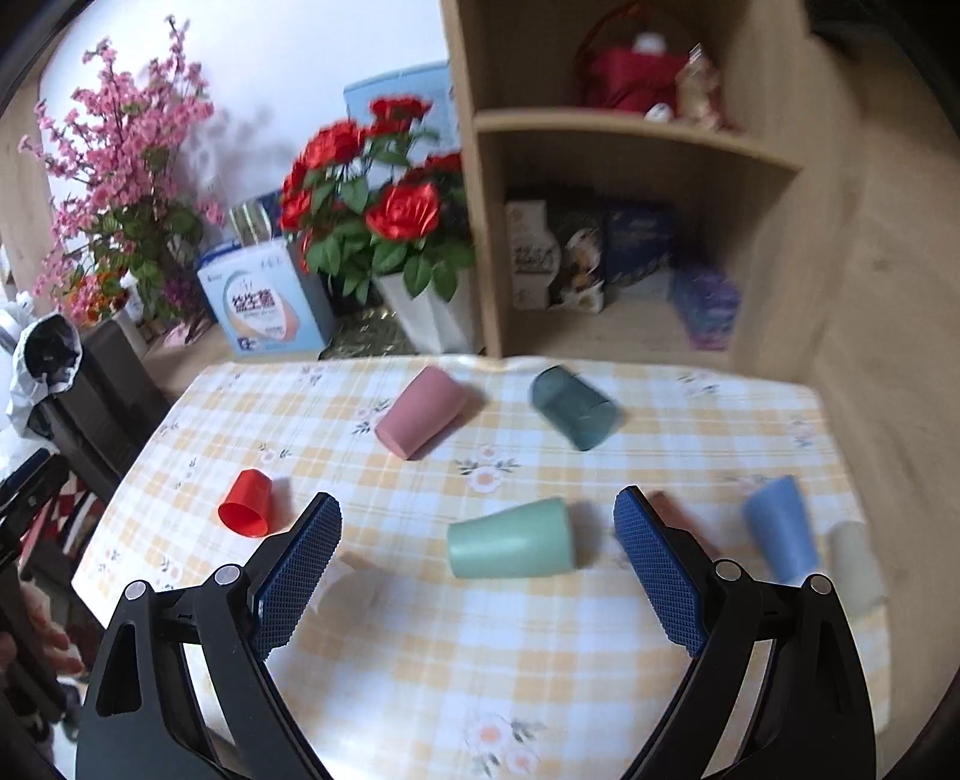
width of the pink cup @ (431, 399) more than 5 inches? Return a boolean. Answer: False
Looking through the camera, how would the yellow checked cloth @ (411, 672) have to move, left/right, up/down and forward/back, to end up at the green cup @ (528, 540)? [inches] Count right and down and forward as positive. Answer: 3.9, -5.0, 1.1
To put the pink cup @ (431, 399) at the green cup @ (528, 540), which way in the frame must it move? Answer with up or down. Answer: down
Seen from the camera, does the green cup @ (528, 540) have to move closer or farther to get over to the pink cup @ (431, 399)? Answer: farther
